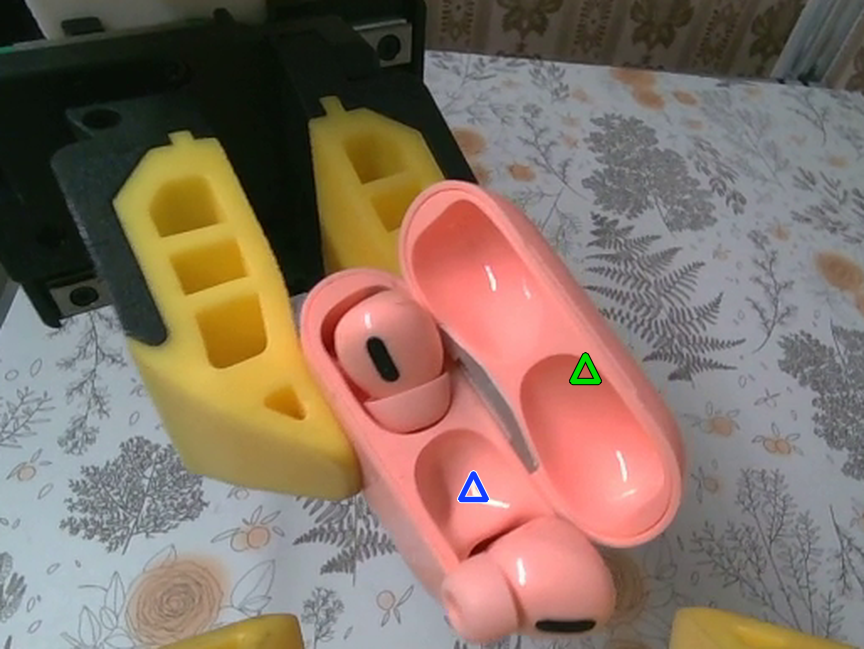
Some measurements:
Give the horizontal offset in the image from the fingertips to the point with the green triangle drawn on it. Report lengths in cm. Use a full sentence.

Compared with the fingertips, the point with the green triangle drawn on it sits off to the side by 1.4 centimetres to the right.

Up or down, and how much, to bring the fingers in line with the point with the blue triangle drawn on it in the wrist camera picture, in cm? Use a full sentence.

On the wrist cam picture, the point with the blue triangle drawn on it is away from where the fingers aim, vertically, by 1.6 centimetres up.

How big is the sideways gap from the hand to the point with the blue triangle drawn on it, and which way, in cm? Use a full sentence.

Taken left-right from the claw, the point with the blue triangle drawn on it is located 0.2 centimetres to the left.

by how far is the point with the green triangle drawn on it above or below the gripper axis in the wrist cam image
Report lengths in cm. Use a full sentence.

In the gripper frame, the vertical correction needed to align with the point with the green triangle drawn on it is 3.6 centimetres up.

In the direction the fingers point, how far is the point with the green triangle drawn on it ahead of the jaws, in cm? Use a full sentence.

Ignoring sideways offset, the point with the green triangle drawn on it is ahead of the fingertips along the tool axis by 1.5 centimetres.

